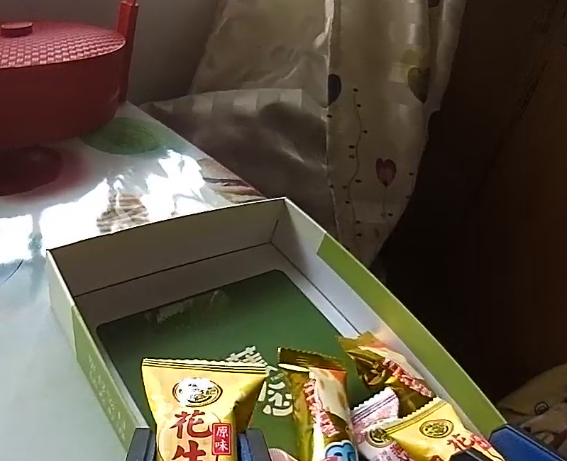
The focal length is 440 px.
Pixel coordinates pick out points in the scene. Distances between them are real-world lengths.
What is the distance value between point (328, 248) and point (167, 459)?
0.174 metres

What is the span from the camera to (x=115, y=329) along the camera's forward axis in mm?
193

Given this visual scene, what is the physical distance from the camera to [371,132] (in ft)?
2.034

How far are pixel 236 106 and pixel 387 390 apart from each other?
490mm

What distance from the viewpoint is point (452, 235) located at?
915mm

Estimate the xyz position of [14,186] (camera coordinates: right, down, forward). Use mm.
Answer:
(-183, -39, 263)

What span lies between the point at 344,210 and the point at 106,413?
0.499 m

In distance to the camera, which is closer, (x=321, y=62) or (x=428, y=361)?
(x=428, y=361)

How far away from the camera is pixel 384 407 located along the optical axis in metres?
0.179

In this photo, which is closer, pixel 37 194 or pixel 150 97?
pixel 37 194

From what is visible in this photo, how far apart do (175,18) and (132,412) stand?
0.633 meters

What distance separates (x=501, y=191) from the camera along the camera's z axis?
816mm

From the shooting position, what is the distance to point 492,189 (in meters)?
0.827

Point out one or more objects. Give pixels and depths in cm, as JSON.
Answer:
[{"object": "gold peanut-crisp packet", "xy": [201, 459], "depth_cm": 9.5}]

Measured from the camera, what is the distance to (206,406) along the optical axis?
111mm

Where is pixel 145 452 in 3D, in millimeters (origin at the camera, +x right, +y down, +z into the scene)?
(-32, 52, 89)

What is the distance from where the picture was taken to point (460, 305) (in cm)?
93.5

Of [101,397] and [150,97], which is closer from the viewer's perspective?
[101,397]
